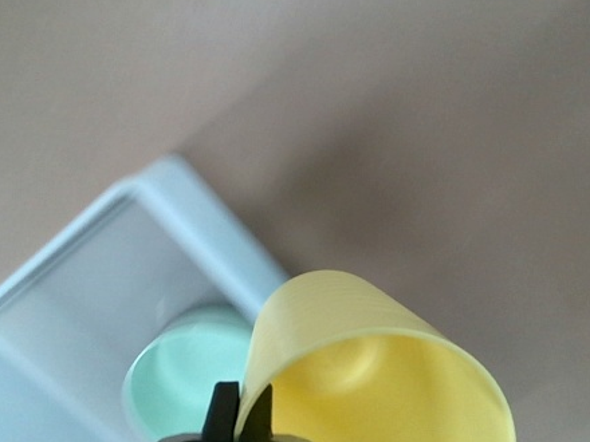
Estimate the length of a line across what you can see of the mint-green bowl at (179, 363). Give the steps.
Physical size ~ 11.3 cm
Opposite edges: (138, 431), (235, 311)
Apparent size = sqrt((235 - 138)**2 + (431 - 311)**2) = 154 px
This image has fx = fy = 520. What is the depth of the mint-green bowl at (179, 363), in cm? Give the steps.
Depth = focal length * physical size / apparent size = 520 * 11.3 / 154 = 38.2 cm
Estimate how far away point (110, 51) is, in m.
0.333
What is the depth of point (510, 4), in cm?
31.9
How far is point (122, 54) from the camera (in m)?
0.333
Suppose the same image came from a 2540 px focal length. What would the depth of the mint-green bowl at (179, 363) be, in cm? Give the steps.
Depth = focal length * physical size / apparent size = 2540 * 11.3 / 154 = 186.4 cm
